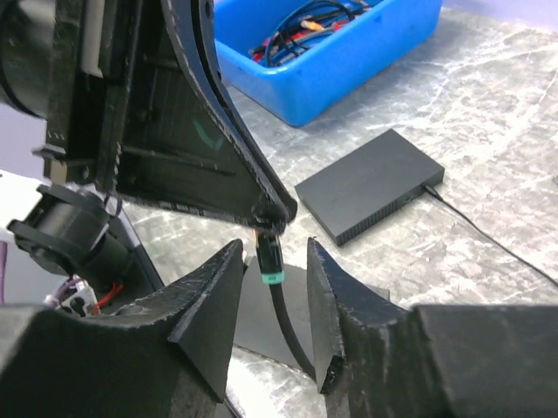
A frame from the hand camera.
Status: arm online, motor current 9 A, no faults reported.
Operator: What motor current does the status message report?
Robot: The reported motor current is 9 A.
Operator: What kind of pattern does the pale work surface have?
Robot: A mottled, marble-like pattern
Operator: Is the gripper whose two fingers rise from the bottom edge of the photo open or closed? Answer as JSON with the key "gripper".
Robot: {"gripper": "open"}
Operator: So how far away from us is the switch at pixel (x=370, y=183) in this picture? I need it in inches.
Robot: 16.7 inches.
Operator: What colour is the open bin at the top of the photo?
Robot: The bin is blue.
